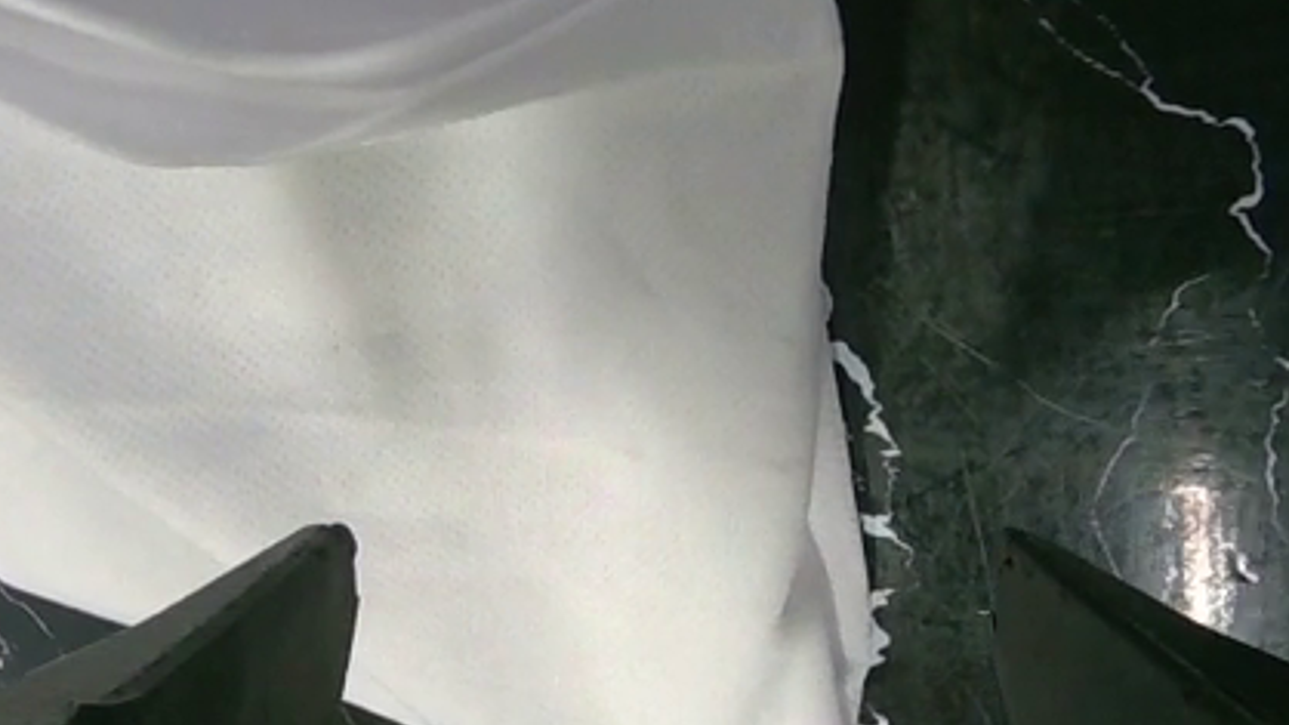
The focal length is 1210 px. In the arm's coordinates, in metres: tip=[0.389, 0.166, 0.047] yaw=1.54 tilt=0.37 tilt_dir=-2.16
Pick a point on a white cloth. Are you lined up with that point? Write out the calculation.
White cloth: pixel (266, 75)
Going straight down, the gripper lands at: (713, 454)
Error right in the image ≈ -0.052 m
Error up in the image ≈ 0.051 m
Image right, in the arm's axes = (cos(yaw), sin(yaw)) = (cos(1.54), sin(1.54)) = (0.031, 1.000)
Image up, in the arm's axes = (-sin(yaw), cos(yaw)) = (-1.000, 0.031)
Move = error right × image right + error up × image up = -0.052 × (0.031, 1.000) + 0.051 × (-1.000, 0.031) = (-0.053, -0.050) m
New position = tip + move = (0.389, 0.166) + (-0.053, -0.050) = (0.336, 0.116) m
Distance to move = √((-0.053)² + (-0.050)²) = 0.073 m
Lined up (within 0.02 m)? 0.073 ≥ 0.02, so no
